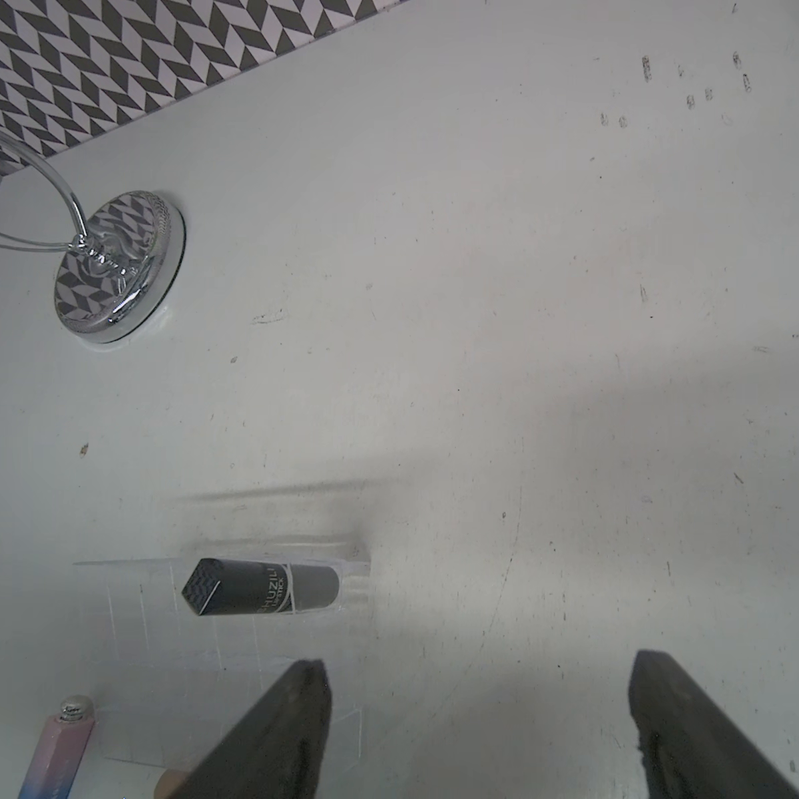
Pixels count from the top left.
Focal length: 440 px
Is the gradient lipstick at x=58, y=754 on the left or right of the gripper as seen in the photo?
left
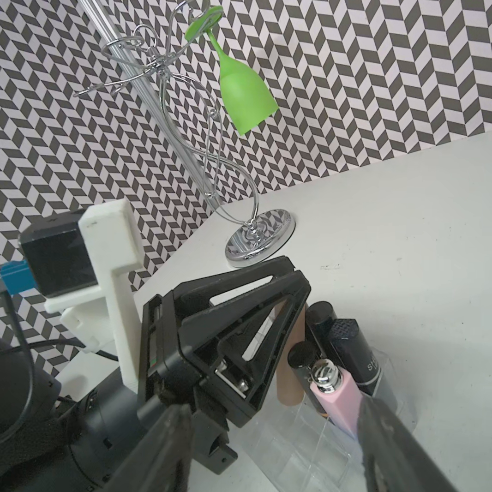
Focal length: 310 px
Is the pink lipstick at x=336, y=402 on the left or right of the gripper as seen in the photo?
right
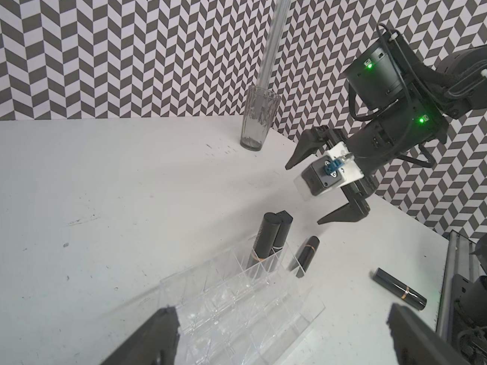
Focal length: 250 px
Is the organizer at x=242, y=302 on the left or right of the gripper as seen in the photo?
left
